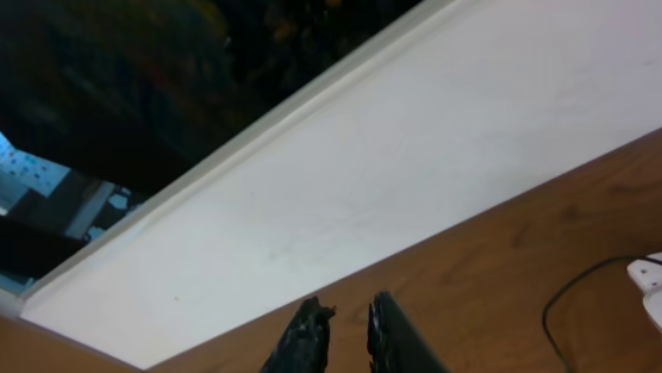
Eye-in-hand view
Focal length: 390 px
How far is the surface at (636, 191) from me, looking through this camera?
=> Roughly 57.8 cm from the viewpoint.
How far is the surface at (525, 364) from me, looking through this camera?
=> Roughly 52.1 cm from the viewpoint.
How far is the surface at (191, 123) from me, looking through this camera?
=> Roughly 171.8 cm from the viewpoint.
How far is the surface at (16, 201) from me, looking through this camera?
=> Roughly 79.2 cm from the viewpoint.
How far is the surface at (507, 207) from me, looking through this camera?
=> Roughly 69.9 cm from the viewpoint.
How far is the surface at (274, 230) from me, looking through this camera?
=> Roughly 74.1 cm from the viewpoint.
